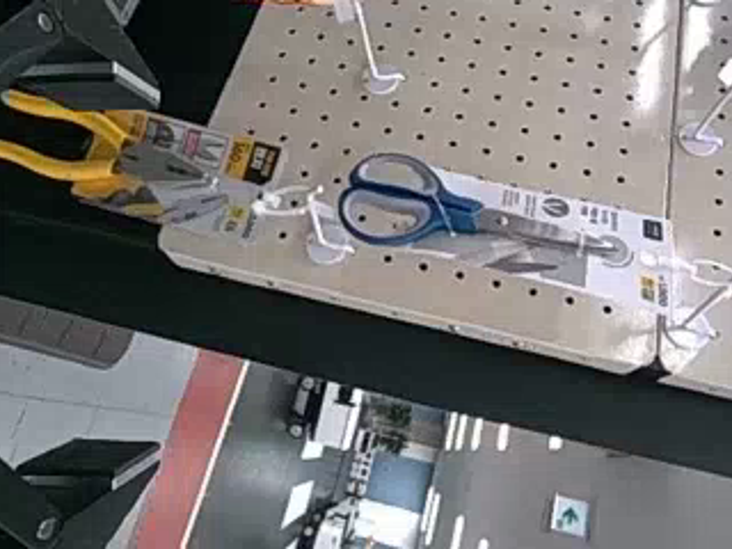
Question: What's the camera depth reading for the surface at (x=184, y=522) (m)? No need to be exact.
Answer: That's 3.29 m.

Question: What's the distance from my viewpoint to the surface at (x=518, y=385) (m)? No need to be exact.
Answer: The surface at (x=518, y=385) sits about 0.39 m away.

Question: What's the range from the camera to the surface at (x=390, y=456) (m)? No need to be exact.
Answer: About 4.29 m from the camera.

Question: At what distance from the camera does the surface at (x=515, y=40) appear (m)? No need to be exact.
Answer: Close to 0.46 m.

Question: Say which is more distant from the camera: the surface at (x=186, y=248) or the surface at (x=152, y=30).
Answer: The surface at (x=152, y=30) lies farther out.

Question: Depth estimate for the surface at (x=605, y=115), please. Measure in m. No need to be exact.
Answer: It's 0.43 m away.

Question: What is the direct line distance between the surface at (x=184, y=522) and the surface at (x=518, y=385) (m)? No need to be exact.
Answer: That's roughly 3.53 m.

